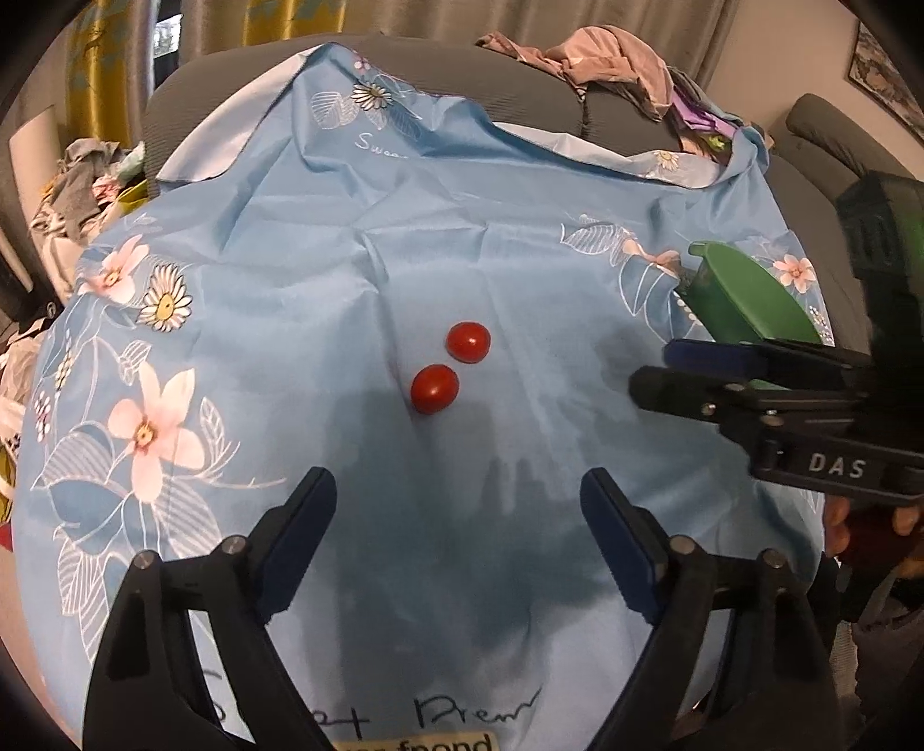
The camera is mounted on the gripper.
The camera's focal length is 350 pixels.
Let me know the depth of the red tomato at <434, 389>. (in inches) I'd say 7.6 inches.
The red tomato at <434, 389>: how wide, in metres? Around 0.029 metres across.
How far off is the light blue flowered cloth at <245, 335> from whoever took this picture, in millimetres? Close to 204 millimetres.
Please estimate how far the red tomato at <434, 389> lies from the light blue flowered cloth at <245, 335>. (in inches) Around 5.3 inches, point to point.
